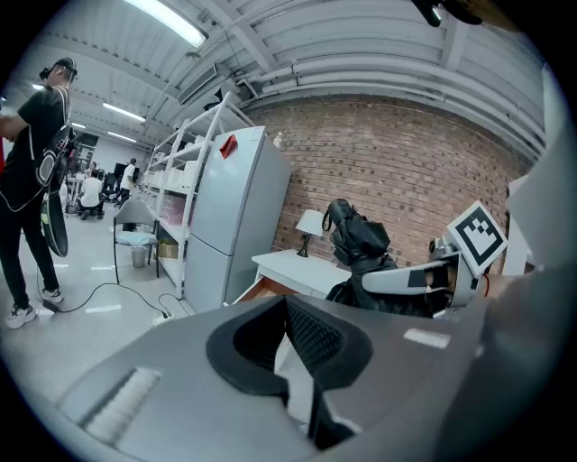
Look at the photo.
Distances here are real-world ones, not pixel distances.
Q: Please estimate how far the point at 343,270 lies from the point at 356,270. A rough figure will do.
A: 0.87 meters
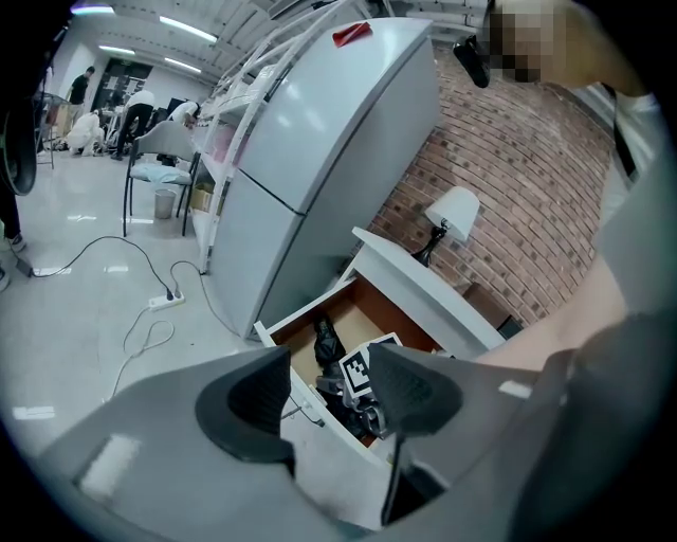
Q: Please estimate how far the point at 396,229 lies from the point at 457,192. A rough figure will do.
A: 0.38 meters
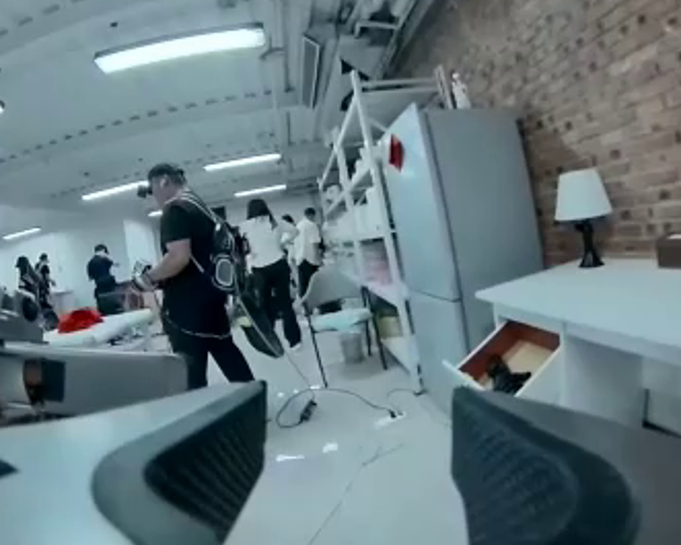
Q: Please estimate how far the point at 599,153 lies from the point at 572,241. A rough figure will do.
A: 0.41 meters
